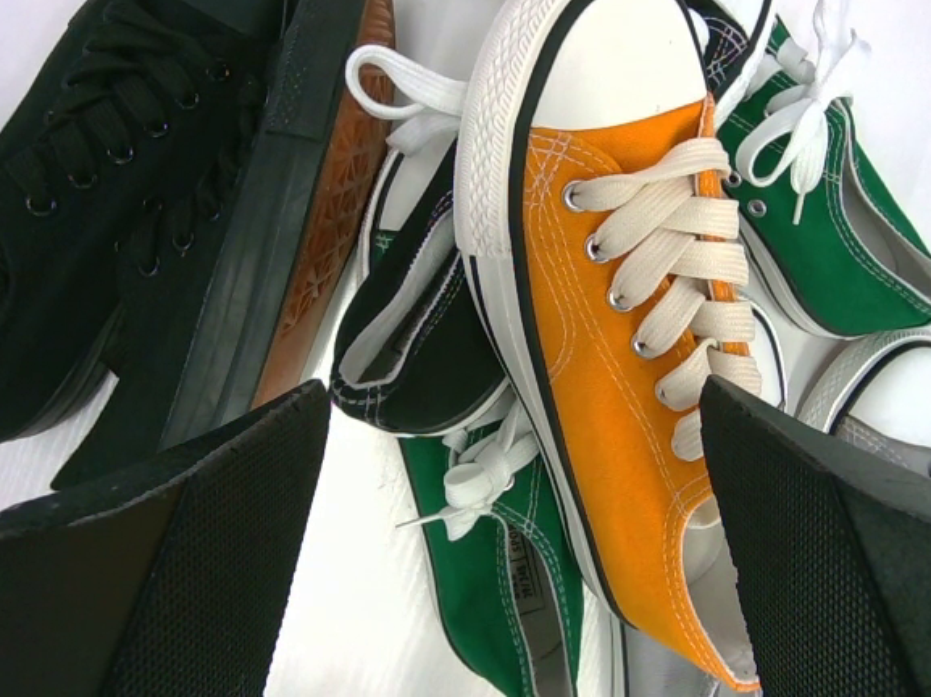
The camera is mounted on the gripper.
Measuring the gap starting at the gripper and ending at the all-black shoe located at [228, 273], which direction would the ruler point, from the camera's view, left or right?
Left
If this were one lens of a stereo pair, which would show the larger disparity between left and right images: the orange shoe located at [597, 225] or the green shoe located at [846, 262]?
The orange shoe
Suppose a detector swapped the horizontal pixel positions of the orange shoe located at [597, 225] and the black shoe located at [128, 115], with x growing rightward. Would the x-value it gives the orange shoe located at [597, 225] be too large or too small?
Too small
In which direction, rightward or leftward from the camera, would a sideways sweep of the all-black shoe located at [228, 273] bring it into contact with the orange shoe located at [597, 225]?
Rightward
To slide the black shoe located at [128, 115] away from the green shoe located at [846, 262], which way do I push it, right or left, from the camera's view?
Left
